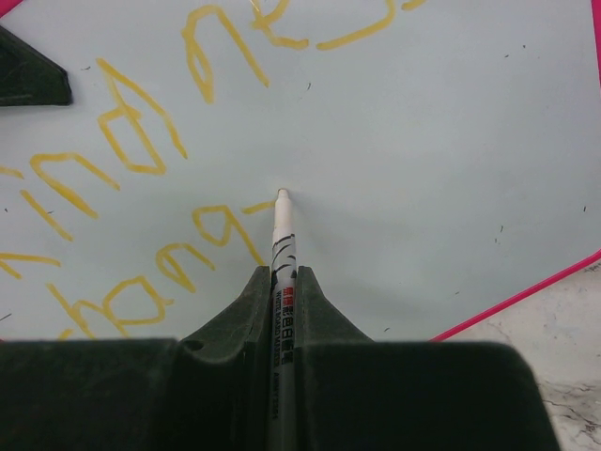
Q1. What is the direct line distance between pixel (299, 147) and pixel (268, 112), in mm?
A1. 21 mm.

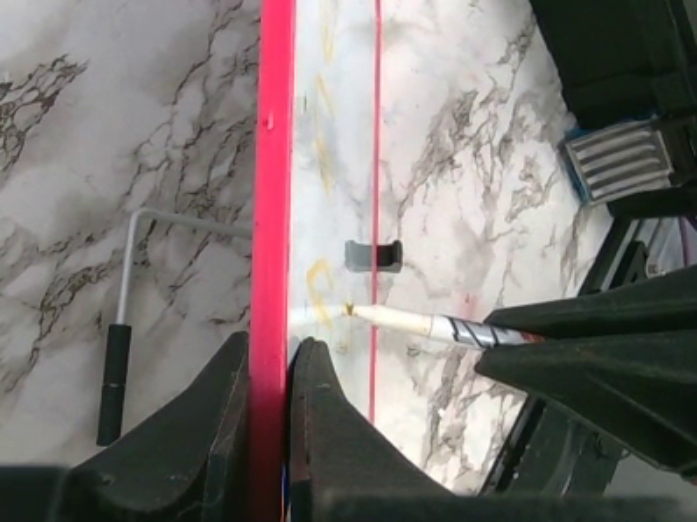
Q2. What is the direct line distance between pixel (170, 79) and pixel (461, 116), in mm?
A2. 240 mm.

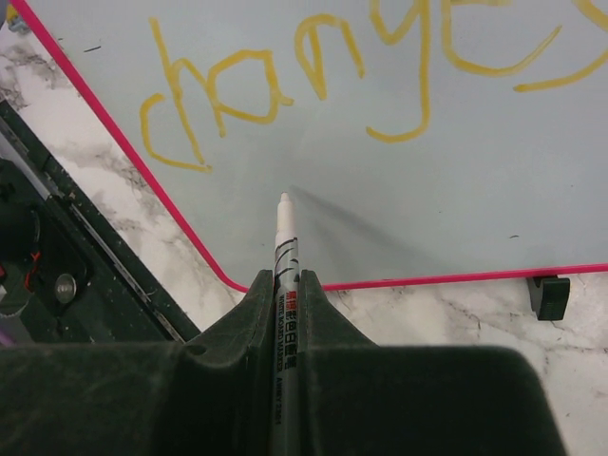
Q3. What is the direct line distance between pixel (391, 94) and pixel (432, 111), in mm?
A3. 20 mm.

